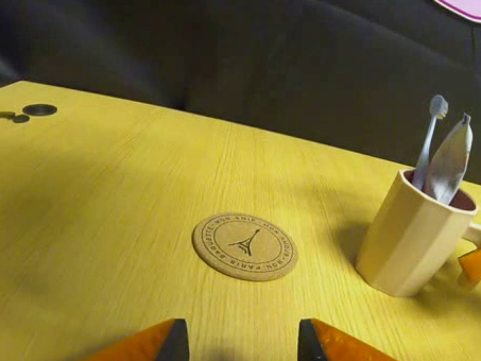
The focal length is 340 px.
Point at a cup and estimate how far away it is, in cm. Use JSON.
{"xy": [414, 234], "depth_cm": 24.0}
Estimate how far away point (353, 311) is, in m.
0.239
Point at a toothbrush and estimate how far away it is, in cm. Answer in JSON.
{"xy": [418, 175], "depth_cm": 27.2}
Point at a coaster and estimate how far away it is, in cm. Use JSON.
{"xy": [244, 247], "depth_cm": 28.4}
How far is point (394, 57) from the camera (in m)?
0.487
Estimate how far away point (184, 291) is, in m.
0.223
